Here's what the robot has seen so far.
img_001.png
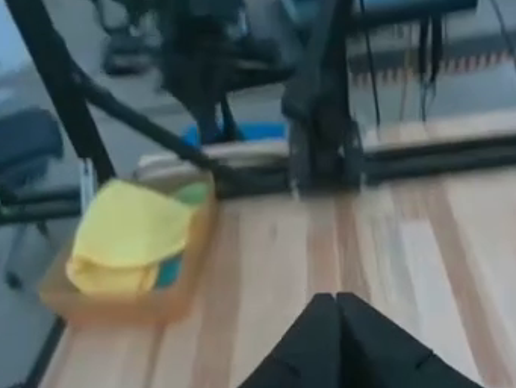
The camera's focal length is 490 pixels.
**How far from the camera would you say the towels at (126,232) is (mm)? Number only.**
642

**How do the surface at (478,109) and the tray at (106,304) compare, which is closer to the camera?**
tray at (106,304)

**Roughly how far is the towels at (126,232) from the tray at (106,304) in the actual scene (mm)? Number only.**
94

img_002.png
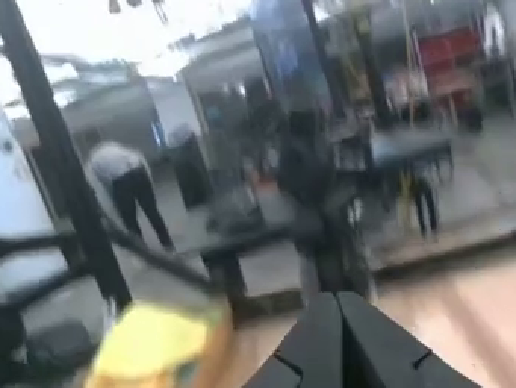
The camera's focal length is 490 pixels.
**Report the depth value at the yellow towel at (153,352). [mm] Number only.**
631

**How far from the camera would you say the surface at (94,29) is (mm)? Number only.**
3958

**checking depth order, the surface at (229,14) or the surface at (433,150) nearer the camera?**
surface at (433,150)

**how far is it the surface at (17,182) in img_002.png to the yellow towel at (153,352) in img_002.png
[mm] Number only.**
3481

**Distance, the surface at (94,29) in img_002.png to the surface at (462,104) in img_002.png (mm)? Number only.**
3427

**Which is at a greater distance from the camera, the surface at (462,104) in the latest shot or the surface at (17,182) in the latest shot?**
surface at (462,104) in the latest shot

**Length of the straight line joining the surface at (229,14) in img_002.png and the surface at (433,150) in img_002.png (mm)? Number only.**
3197

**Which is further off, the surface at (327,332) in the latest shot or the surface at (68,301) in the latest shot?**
surface at (68,301) in the latest shot

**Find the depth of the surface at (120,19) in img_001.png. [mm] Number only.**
519

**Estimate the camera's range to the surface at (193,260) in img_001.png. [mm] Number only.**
656

